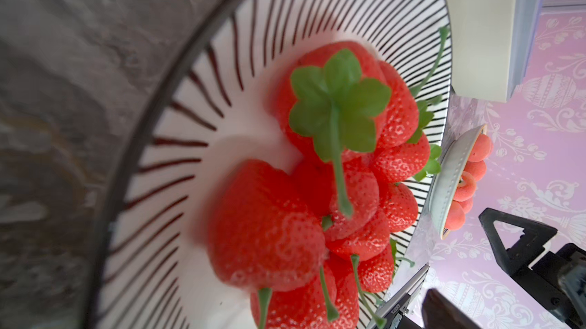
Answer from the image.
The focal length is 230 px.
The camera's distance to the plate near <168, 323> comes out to 76 millimeters.
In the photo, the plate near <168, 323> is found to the left of the gripper.
